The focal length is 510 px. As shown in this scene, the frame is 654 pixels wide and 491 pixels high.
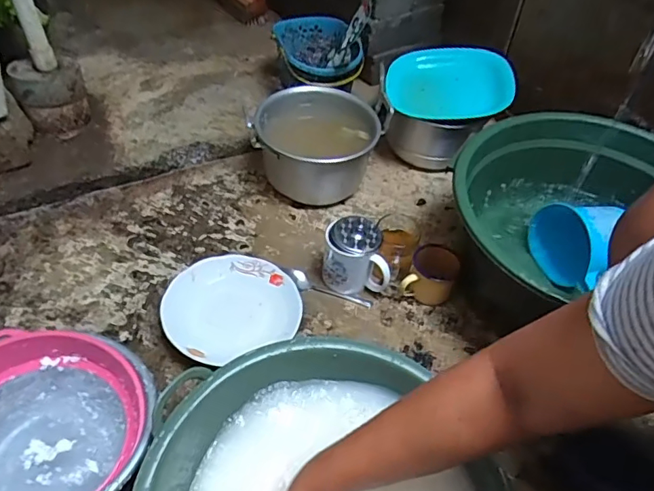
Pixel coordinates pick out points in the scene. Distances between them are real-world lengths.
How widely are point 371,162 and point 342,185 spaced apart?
0.146 m

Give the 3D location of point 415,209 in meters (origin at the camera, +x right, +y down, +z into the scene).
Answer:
(0.164, -0.063, 0.959)

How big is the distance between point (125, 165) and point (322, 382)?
567 mm

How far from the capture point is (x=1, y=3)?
0.966m

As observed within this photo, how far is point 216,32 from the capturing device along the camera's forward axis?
135.6cm

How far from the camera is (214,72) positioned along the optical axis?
1180mm

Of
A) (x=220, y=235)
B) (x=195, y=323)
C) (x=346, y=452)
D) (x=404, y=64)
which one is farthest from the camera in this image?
(x=404, y=64)

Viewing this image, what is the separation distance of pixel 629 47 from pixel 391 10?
0.451 meters

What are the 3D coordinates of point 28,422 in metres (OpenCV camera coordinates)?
(-0.340, 0.202, 0.566)

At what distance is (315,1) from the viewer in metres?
1.341

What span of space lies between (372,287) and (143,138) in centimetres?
52.8

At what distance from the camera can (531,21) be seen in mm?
948

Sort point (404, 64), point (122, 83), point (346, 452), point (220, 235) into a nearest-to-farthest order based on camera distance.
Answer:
point (346, 452)
point (220, 235)
point (404, 64)
point (122, 83)

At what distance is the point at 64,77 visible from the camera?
914mm

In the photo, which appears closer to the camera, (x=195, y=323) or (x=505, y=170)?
(x=195, y=323)

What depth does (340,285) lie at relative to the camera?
0.806 metres

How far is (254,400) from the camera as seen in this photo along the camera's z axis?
580 millimetres

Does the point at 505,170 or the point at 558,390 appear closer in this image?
the point at 558,390

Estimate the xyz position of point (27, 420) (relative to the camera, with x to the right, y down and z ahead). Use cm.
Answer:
(-34.1, 20.0, 56.7)

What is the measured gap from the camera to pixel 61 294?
0.763 m

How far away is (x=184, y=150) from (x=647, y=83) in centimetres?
79.2

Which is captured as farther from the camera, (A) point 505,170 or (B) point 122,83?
(B) point 122,83

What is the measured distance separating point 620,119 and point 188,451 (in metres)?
0.832
